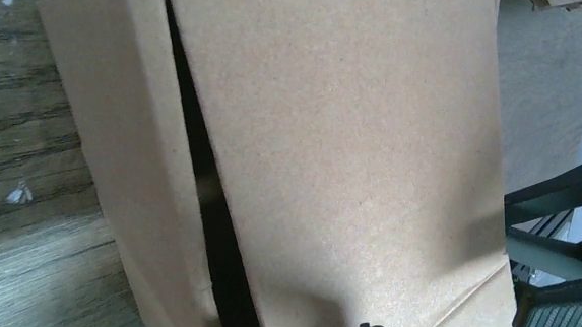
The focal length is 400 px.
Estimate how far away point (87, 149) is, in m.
0.107
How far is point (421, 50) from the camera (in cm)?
9.7
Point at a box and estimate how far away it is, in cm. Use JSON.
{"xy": [333, 78], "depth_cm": 7.9}
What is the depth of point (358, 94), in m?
0.084
